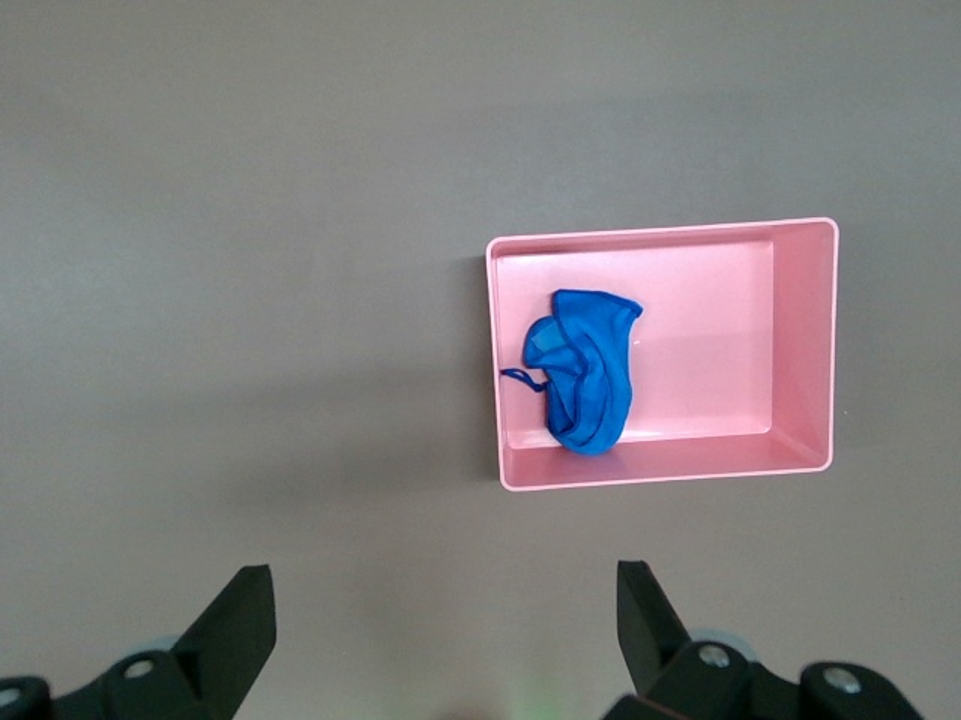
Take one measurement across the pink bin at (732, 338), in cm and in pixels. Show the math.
Physical size ≈ 33.7 cm
Opposite edges: (494, 364), (833, 344)
Size in pixels = √((833 − 494)² + (364 − 344)²) = 340 px
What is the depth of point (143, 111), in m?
0.608
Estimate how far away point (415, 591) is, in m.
0.691
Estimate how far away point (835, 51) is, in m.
0.596
